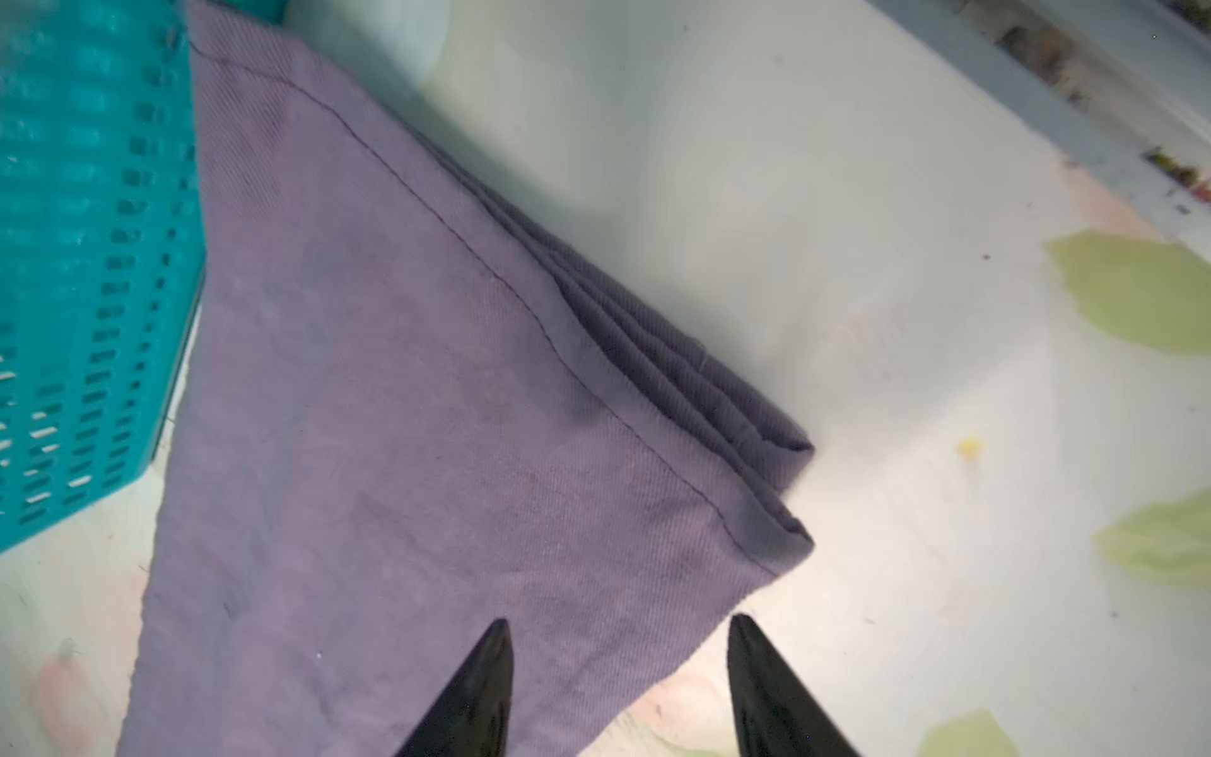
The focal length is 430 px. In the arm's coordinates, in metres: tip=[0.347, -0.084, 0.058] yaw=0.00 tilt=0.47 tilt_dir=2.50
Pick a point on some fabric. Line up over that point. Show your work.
Fabric: pixel (460, 445)
Spot straight below the gripper: (659, 533)
Offset right in the picture ≈ -0.076 m
Offset up in the picture ≈ 0.019 m
Picture right, in the arm's axes = (cos(yaw), sin(yaw)) = (cos(0.00), sin(0.00)) = (1.000, 0.000)
Picture up, in the arm's axes = (-sin(yaw), cos(yaw)) = (0.000, 1.000)
Move = offset right × picture right + offset up × picture up = -0.076 × (1.000, 0.000) + 0.019 × (0.000, 1.000) = (-0.076, 0.019) m
New position = tip + move = (0.347, -0.084) + (-0.076, 0.019) = (0.271, -0.065) m
Distance to move = √((-0.076)² + 0.019²) = 0.078 m
Already lined up (within 0.02 m)? 0.078 ≥ 0.02, so no
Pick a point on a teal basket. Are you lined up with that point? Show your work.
Teal basket: pixel (120, 74)
Spot straight below the gripper: (659, 533)
Offset right in the picture ≈ -0.153 m
Offset up in the picture ≈ 0.129 m
Picture right, in the arm's axes = (cos(yaw), sin(yaw)) = (cos(0.00), sin(0.00)) = (1.000, 0.000)
Picture up, in the arm's axes = (-sin(yaw), cos(yaw)) = (0.000, 1.000)
Move = offset right × picture right + offset up × picture up = -0.153 × (1.000, 0.000) + 0.129 × (0.000, 1.000) = (-0.153, 0.129) m
New position = tip + move = (0.347, -0.084) + (-0.153, 0.129) = (0.194, 0.045) m
Distance to move = √((-0.153)² + 0.129²) = 0.200 m
Lined up (within 0.02 m)? 0.200 ≥ 0.02, so no
